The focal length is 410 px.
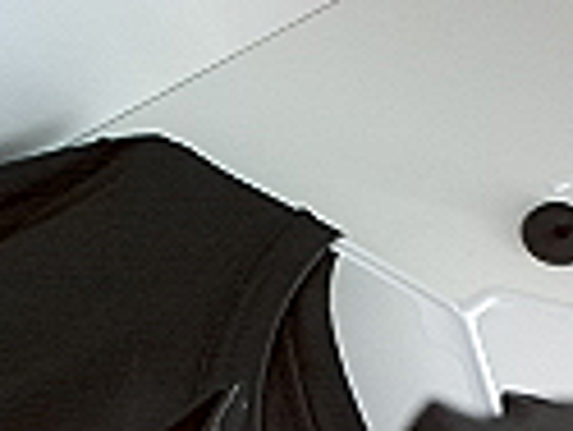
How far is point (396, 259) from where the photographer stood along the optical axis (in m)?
0.255

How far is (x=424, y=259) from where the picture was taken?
0.254m

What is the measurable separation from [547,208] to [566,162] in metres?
0.044

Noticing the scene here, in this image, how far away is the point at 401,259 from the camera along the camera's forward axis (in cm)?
25.5

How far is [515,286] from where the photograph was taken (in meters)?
0.243

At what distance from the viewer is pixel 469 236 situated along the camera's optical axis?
0.255m

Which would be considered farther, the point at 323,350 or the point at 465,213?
the point at 465,213

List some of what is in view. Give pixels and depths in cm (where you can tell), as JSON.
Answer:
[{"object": "bracket", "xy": [561, 231], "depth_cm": 24.6}, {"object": "garment", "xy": [112, 286]}, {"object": "hanger", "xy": [419, 295]}]

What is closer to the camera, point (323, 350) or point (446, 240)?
point (323, 350)

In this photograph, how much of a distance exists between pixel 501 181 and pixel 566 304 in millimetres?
84

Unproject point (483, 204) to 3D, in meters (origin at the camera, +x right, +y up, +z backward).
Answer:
(0.126, 0.007, -0.262)

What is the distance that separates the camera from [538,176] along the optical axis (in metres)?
0.264

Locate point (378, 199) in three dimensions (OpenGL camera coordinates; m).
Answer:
(0.061, 0.010, -0.272)

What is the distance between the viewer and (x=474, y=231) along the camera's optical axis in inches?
10.07

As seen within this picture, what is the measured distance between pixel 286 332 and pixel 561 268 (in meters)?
0.172

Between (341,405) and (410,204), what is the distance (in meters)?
0.137

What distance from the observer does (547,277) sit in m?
0.243
